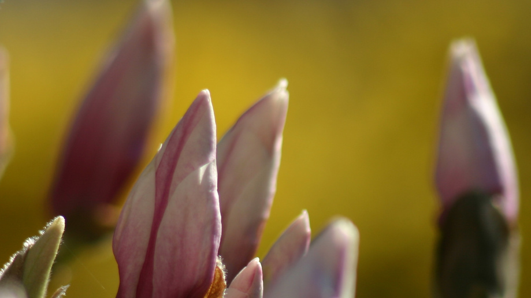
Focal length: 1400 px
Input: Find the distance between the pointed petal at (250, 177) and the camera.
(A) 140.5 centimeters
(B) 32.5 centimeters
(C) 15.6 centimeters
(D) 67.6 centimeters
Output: B
